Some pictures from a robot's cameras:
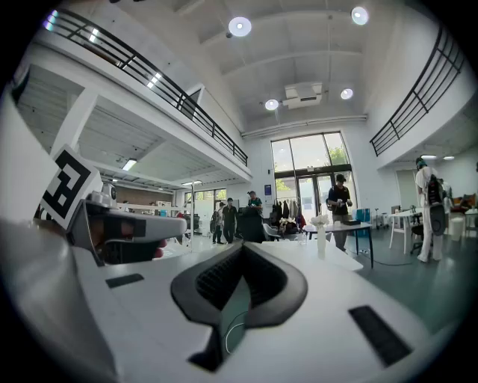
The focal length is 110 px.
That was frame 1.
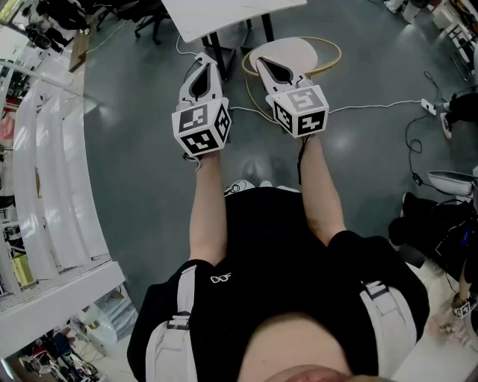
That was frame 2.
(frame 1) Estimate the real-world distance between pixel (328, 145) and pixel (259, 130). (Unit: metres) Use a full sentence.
In the real scene, pixel (328, 145) and pixel (259, 130) are separated by 3.12 m, point to point.

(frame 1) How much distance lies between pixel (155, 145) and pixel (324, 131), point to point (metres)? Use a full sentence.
The actual distance between pixel (155, 145) and pixel (324, 131) is close to 6.10 m.

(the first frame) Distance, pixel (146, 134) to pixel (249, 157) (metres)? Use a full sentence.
The distance of pixel (146, 134) from pixel (249, 157) is about 4.15 m.

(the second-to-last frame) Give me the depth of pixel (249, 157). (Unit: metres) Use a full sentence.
The depth at pixel (249, 157) is 5.19 m.

